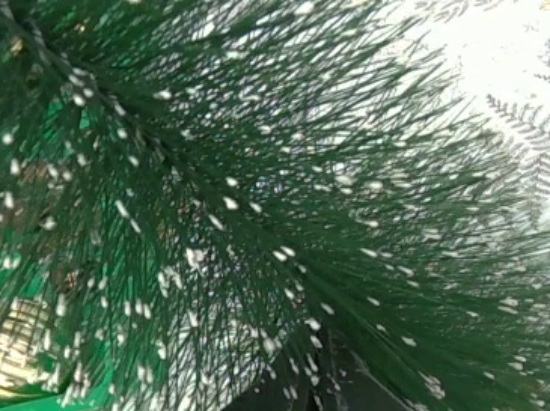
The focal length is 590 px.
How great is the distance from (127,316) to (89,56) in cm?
5.7

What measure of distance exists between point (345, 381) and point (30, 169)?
8.0 centimetres

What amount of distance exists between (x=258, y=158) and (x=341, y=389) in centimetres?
6.5

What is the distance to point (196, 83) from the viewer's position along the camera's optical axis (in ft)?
0.462

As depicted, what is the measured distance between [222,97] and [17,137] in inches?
1.78

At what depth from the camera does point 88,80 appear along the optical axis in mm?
132

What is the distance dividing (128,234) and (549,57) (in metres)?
0.304

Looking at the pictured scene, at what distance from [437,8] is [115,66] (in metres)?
0.316

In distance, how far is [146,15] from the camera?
0.443 ft

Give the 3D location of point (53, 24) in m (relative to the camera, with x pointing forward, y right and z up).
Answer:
(0.130, -0.045, 0.037)

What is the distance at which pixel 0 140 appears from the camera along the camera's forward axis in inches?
5.03

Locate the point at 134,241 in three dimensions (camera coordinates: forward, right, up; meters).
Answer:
(0.135, -0.031, -0.008)

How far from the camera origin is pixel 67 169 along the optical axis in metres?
0.132

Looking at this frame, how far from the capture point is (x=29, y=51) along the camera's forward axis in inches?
5.04

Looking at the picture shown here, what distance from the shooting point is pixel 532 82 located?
34.8 cm

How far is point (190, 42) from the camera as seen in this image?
13.9 centimetres

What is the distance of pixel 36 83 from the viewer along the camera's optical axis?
0.129 m

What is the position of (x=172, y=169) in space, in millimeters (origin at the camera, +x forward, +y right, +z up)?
(136, -23, 8)
